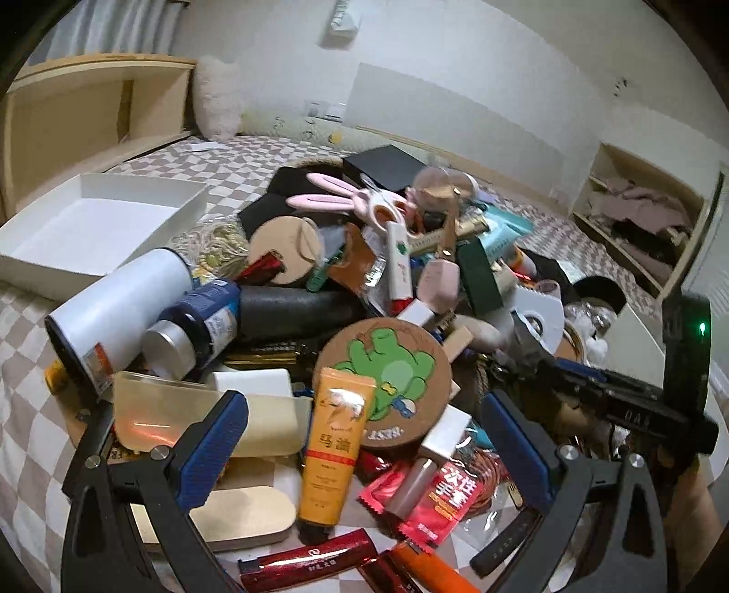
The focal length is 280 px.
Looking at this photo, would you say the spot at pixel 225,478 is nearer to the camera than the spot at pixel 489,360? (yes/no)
yes
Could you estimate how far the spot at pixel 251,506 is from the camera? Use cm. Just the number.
11.8
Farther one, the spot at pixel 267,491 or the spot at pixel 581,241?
spot at pixel 581,241
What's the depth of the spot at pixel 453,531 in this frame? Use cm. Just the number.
14.0
